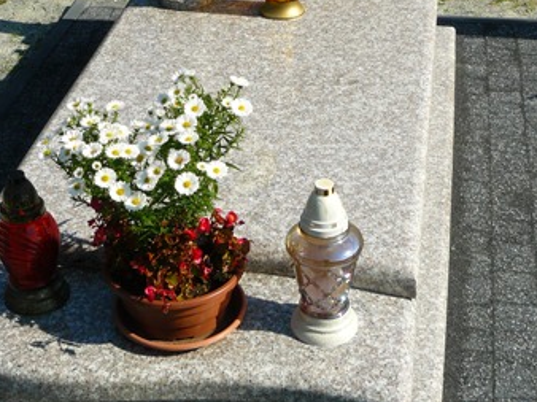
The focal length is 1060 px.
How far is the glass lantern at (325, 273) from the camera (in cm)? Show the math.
Endpoints: (324, 179), (324, 347)
True size ≈ 25.1 cm
Size in pixels = 347 - 179 = 168 px
Distance = focal length × true size / size in pixels = 1060 × 25.1 / 168 = 158.4 cm
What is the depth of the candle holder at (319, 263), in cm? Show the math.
Endpoints: (324, 178), (324, 348)
True size ≈ 25.3 cm
Size in pixels = 348 - 178 = 170 px
Distance = focal length × true size / size in pixels = 1060 × 25.3 / 170 = 157.8 cm
